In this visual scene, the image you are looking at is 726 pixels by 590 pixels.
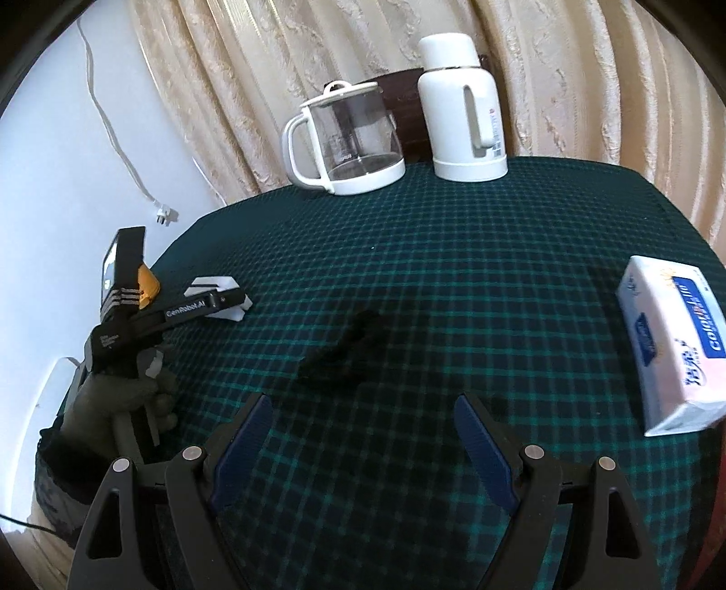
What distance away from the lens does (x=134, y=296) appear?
16.7cm

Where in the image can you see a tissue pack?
(672, 336)

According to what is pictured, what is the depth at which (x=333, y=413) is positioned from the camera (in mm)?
183

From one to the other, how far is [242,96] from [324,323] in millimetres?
703

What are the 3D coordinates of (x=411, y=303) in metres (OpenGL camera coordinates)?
(0.039, 0.014, -0.233)

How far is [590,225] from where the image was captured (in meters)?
0.235

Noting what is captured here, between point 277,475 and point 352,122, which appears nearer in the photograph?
point 277,475

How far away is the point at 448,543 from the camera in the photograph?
10.7 centimetres

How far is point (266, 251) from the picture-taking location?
38.5cm

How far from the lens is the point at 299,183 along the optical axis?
41.3 centimetres

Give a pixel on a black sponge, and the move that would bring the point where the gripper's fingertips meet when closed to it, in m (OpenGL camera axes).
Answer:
[343,352], offset (-0.018, 0.012, -0.087)

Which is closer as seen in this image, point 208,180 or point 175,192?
point 175,192

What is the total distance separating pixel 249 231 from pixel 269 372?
0.351m

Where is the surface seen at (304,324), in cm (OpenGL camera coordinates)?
(-5.5, -0.4, -25.2)

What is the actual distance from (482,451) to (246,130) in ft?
2.668

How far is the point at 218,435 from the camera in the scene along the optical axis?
0.077 meters

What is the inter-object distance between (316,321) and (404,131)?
22.83 inches

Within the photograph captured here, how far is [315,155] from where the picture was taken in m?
0.403
